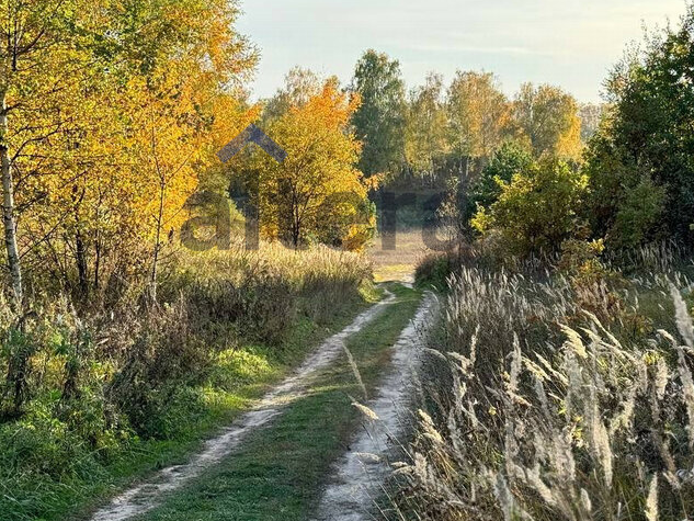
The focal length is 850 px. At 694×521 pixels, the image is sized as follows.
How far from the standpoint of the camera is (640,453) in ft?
16.2

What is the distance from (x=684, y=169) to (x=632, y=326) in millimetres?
19509

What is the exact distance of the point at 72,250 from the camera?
14.5 metres

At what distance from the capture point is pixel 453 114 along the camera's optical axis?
7787 centimetres

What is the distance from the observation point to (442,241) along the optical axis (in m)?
43.2

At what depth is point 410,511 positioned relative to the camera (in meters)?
6.62

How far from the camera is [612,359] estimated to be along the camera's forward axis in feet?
16.4

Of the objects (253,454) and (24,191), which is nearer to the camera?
(253,454)

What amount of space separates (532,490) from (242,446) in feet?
20.8

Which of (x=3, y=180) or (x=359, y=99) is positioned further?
(x=359, y=99)

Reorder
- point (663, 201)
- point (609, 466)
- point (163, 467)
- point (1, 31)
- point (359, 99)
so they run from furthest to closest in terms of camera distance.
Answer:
point (359, 99)
point (663, 201)
point (1, 31)
point (163, 467)
point (609, 466)

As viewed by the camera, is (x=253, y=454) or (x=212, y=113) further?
(x=212, y=113)

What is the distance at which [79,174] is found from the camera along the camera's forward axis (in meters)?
12.6

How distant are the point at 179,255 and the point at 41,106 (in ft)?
23.1

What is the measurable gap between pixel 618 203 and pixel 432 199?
56.8 m

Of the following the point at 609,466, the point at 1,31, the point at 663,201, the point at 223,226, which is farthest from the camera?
the point at 223,226

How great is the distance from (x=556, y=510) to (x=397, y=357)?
12380 mm

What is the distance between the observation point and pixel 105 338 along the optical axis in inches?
438

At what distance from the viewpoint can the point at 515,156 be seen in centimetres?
4188

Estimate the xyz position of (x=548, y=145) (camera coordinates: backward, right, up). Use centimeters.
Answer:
(-7665, 1824, 1043)

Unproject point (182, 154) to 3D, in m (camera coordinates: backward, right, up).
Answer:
(-15.21, -2.96, 1.92)

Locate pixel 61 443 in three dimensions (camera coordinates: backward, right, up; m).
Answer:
(-8.84, -2.97, -1.90)

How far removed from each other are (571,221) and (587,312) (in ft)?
38.3
